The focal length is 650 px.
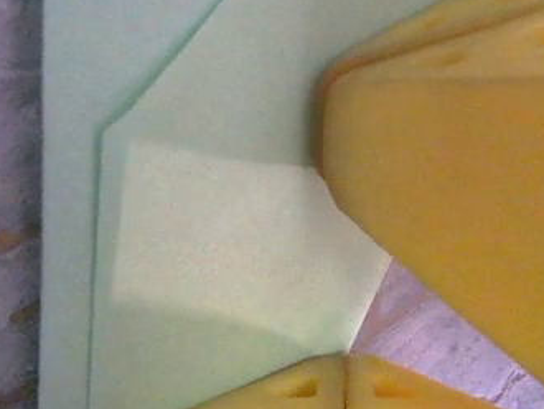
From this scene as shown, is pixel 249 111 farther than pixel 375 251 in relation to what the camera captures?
No

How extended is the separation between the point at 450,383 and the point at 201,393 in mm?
58

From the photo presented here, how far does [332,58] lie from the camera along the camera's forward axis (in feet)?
0.240

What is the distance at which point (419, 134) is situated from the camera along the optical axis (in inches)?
2.43

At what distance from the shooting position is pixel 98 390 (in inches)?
2.75

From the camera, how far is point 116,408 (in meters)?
0.072

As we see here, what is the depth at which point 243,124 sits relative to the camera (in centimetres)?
6.9

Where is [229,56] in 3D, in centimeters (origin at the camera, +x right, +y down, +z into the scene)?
(-0.4, -1.5, 6.5)

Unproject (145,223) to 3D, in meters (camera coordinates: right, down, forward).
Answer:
(-0.012, 0.002, 0.066)

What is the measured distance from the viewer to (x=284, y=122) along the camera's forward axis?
7.2 centimetres

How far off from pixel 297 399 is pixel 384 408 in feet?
0.035

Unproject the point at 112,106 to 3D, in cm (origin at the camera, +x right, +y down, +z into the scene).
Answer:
(-1.5, -0.9, 6.1)

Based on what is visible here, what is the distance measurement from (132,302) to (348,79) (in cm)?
3.2

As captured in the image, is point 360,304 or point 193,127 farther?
point 360,304

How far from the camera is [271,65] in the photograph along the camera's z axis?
0.225ft

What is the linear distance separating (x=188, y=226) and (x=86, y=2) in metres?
0.025

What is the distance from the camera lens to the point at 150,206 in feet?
0.216

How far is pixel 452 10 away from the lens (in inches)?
2.96

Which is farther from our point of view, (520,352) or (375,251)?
(375,251)

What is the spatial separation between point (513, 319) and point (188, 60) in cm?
4.0
